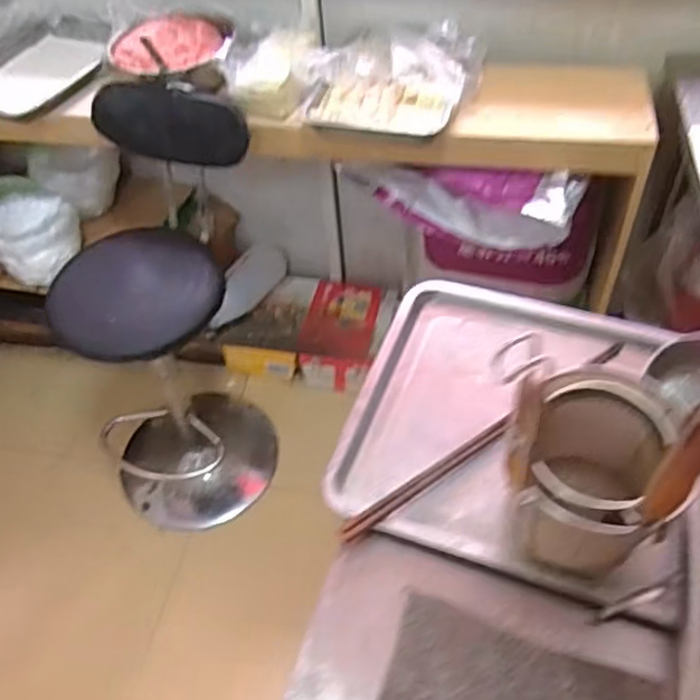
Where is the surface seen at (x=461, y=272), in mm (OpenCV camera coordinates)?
(230, -161, 1475)

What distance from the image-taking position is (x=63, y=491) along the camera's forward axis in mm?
1604

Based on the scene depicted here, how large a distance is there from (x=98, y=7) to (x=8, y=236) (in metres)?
0.49

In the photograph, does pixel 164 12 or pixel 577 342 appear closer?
pixel 577 342

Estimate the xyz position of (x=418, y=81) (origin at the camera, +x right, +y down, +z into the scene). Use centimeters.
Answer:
(12.1, -47.2, 125.0)

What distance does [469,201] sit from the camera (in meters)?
1.31

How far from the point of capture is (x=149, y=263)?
1.24 metres

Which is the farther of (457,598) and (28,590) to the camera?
(28,590)

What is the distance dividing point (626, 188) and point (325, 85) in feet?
1.93

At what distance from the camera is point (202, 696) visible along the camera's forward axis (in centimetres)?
133.4

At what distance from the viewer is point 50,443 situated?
1698 millimetres

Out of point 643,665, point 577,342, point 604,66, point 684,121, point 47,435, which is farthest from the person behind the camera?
point 47,435

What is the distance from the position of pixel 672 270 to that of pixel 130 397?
1239mm

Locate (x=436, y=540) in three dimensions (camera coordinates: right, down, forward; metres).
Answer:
(0.084, 0.184, 0.690)

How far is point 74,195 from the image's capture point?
156.7 cm

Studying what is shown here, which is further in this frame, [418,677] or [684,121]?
[684,121]

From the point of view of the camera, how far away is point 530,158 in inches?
47.45

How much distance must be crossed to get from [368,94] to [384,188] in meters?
0.17

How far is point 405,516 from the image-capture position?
2.337 ft

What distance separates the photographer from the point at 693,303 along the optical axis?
4.391ft

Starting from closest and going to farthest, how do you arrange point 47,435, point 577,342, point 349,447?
point 349,447
point 577,342
point 47,435

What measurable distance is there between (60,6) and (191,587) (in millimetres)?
1198

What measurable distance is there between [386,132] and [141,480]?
93.2 centimetres
